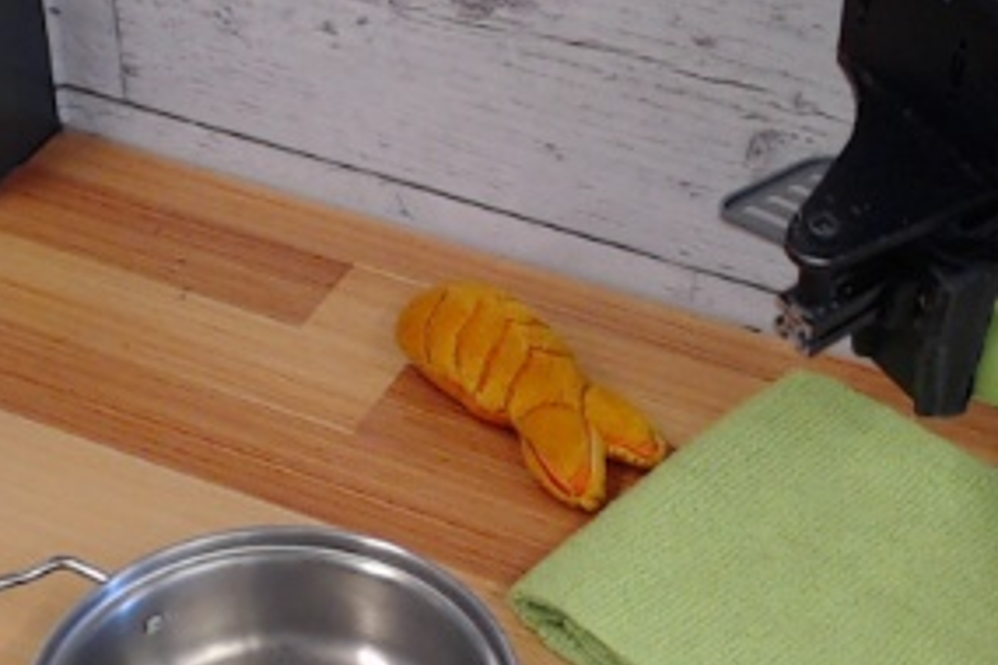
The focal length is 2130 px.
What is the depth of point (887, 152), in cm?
38.4
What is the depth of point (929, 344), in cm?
40.1
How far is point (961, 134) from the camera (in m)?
0.380
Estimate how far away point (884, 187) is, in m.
0.380
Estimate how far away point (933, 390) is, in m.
0.417
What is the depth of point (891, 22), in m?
0.380
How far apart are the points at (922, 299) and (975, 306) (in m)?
0.012
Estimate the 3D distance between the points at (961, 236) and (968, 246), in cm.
0.3
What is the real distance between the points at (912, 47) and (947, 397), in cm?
7.6
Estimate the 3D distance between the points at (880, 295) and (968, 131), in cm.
3.4
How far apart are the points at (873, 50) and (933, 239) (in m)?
0.036
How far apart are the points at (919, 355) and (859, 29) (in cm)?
6.2
